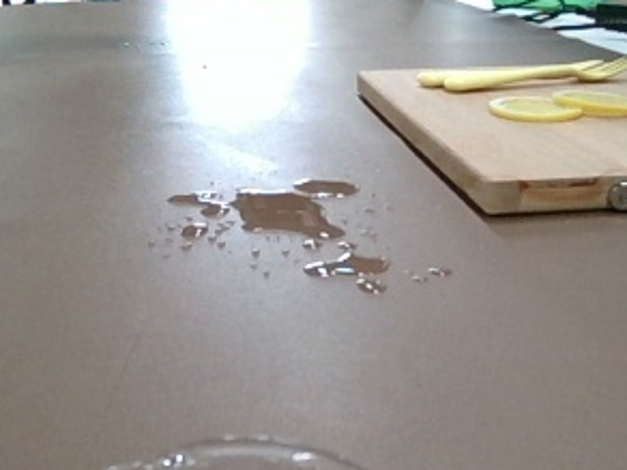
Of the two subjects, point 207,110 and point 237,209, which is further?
point 207,110

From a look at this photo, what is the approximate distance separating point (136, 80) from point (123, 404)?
591 mm

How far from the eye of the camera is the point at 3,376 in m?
0.263

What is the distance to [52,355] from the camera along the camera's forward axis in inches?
10.88

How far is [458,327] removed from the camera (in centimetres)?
28.8

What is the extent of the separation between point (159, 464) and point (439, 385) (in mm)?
117

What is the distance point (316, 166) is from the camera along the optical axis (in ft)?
1.606

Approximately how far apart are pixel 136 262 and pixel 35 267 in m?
0.042

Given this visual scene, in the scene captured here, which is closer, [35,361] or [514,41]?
[35,361]

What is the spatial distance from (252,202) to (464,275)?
0.139 metres

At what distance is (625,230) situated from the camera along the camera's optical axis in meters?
0.376

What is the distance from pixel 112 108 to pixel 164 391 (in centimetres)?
46.1

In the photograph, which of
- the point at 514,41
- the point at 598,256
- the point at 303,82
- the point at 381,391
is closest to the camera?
the point at 381,391

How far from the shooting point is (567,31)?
1081 millimetres

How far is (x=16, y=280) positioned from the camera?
0.339 meters

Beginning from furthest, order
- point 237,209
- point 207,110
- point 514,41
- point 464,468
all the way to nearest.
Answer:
1. point 514,41
2. point 207,110
3. point 237,209
4. point 464,468

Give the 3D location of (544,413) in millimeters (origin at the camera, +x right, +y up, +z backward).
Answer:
(66, -51, -234)

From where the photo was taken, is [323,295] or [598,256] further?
[598,256]

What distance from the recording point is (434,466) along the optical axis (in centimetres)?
21.2

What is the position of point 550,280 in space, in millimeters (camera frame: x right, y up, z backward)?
(93, -18, -326)

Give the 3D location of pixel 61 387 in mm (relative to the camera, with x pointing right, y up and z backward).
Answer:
(-78, -48, -256)

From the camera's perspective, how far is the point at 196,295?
0.320 m

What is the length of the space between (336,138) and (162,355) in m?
0.303
